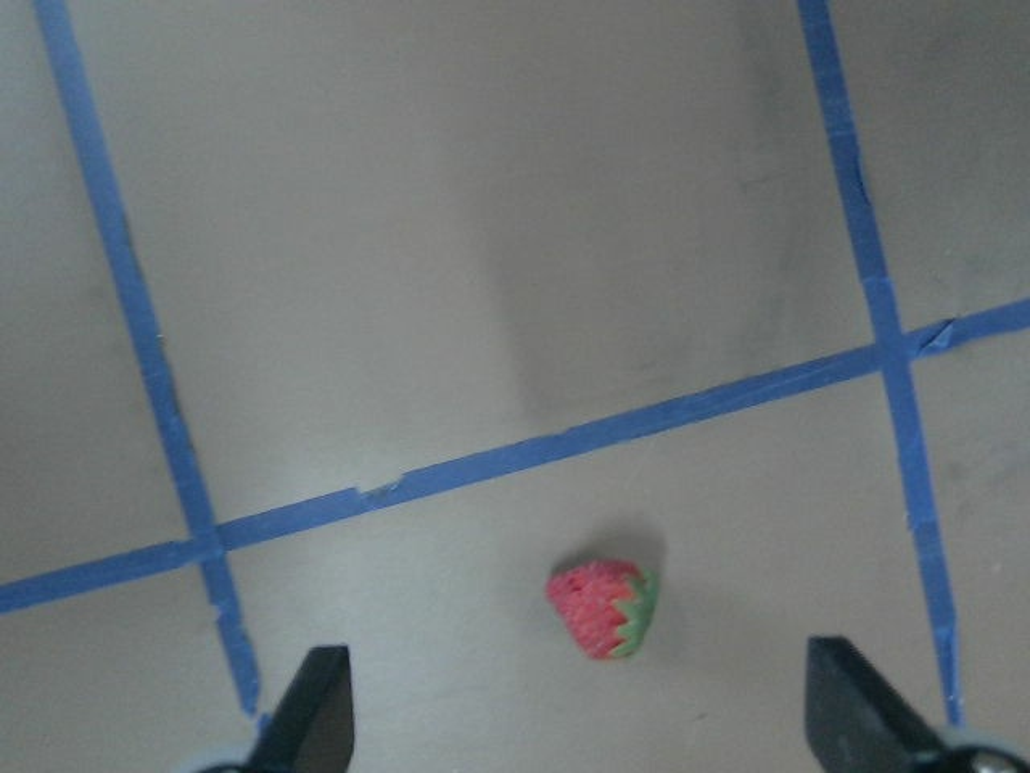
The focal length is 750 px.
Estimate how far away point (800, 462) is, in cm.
26.1
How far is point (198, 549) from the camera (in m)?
0.255
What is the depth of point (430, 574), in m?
0.259
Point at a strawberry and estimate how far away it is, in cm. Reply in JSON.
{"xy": [602, 599], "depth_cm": 23.5}
